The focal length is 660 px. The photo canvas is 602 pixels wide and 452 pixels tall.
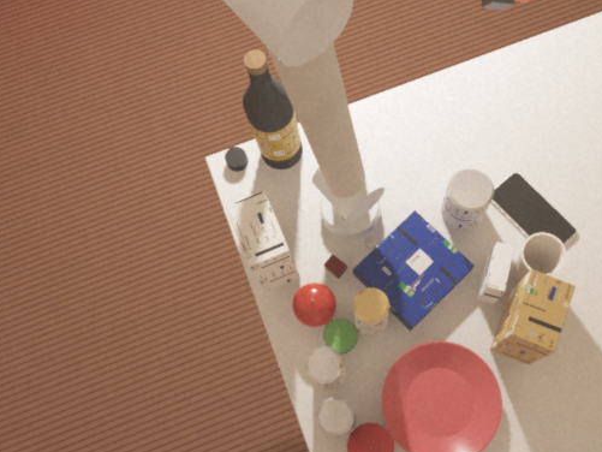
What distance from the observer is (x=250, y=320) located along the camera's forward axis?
1.805m

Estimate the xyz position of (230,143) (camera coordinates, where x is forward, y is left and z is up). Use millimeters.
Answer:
(1975, 207, 242)

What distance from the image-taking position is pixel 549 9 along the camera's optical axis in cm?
201.5

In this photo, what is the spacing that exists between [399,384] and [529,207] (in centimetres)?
37.6

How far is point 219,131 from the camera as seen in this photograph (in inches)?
78.37

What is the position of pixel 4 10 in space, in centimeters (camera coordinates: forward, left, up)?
(219.7, 94.6, 69.0)

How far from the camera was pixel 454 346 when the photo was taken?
1046 mm

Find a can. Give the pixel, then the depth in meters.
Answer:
(466, 198), 1.030 meters

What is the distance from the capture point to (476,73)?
1218 millimetres

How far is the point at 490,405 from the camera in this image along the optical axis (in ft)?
3.345

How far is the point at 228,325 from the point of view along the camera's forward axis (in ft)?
5.928

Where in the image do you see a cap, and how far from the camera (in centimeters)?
[236, 159], 118.6 centimeters

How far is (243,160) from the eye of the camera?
1.184 m

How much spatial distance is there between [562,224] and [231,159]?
587 millimetres

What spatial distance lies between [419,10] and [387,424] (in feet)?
4.752

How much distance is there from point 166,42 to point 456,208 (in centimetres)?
136.6

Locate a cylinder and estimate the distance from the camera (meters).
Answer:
(340, 335), 1.070 meters
